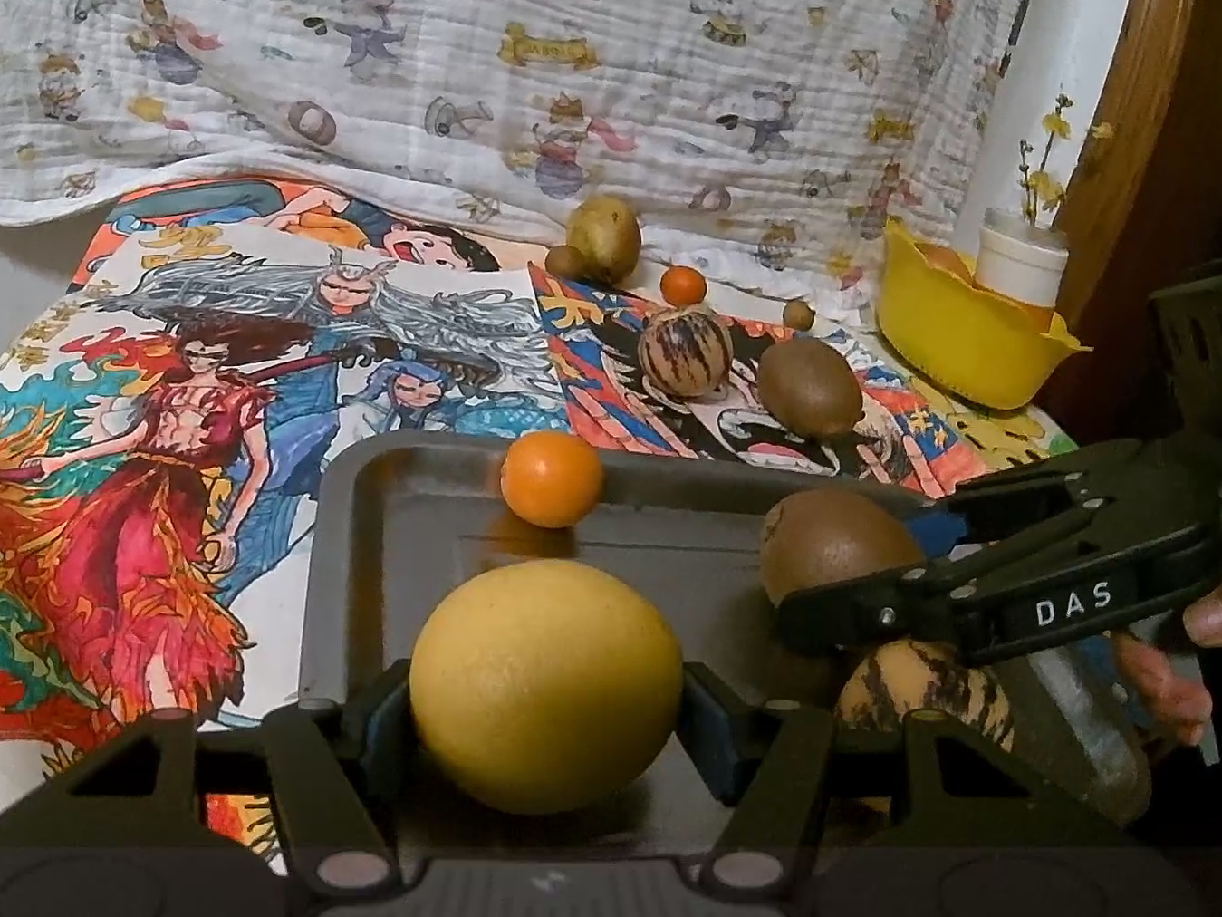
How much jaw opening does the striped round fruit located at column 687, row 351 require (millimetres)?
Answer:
48
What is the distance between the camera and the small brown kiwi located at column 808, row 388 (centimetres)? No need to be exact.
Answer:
34
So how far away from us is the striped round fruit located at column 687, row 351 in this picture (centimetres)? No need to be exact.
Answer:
32
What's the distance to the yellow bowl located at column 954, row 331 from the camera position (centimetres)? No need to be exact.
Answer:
45
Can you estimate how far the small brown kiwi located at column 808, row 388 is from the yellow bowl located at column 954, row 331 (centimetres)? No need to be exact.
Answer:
23
